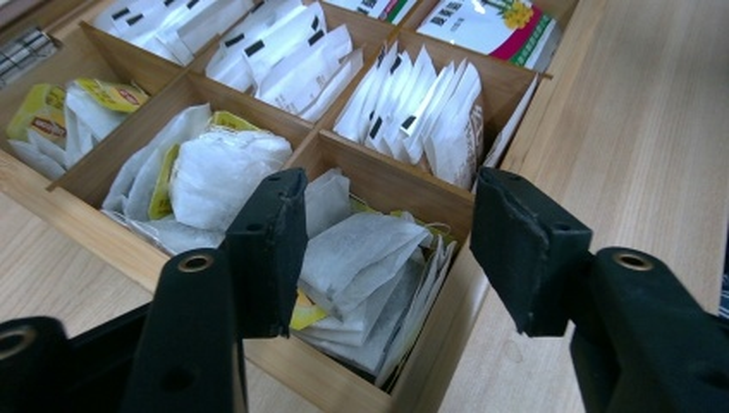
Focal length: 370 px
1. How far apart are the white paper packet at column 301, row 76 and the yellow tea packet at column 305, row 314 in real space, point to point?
10.3 centimetres.
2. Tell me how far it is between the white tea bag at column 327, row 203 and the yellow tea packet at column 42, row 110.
14.4 centimetres.
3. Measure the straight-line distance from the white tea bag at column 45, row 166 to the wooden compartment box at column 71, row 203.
4.6 centimetres.
